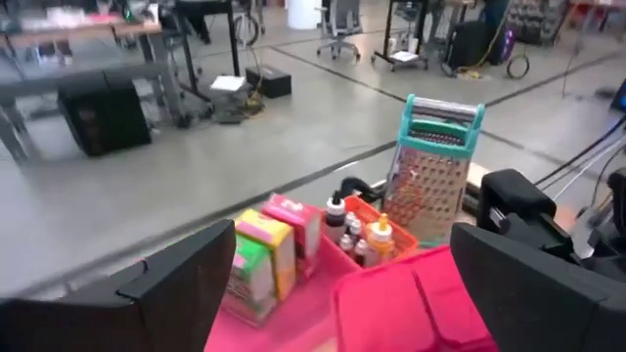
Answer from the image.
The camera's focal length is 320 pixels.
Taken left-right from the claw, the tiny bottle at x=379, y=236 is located 7.8 cm right.
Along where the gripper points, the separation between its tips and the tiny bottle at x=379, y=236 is 29.8 cm.
